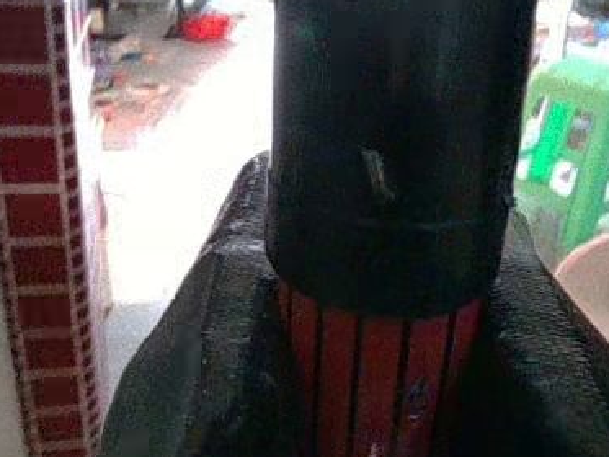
I need to know which is nearer the camera, the point at (288, 261) or the point at (77, 133).
Answer:
the point at (288, 261)
How far is the point at (555, 340) from the point at (77, 133) in centimeters?
Answer:
about 52.5 cm
From this vantage point, how far off is the point at (0, 408) in centimeters?
Answer:
about 67.4 cm
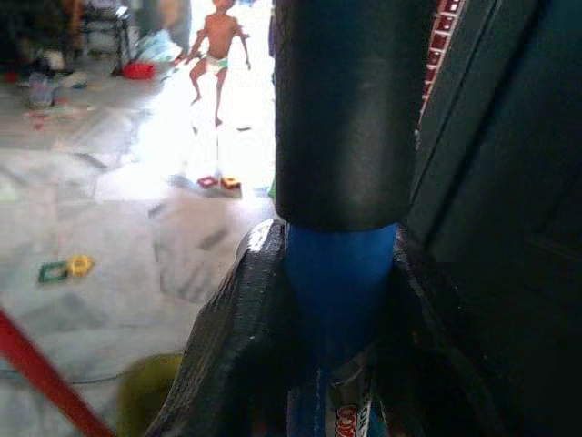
How far is the point at (337, 292) from the point at (246, 284) in centimeters?
Answer:
about 1.6 cm
From this vantage point, how far off is the point at (482, 122) in centimeters?
Answer:
about 52.3 cm
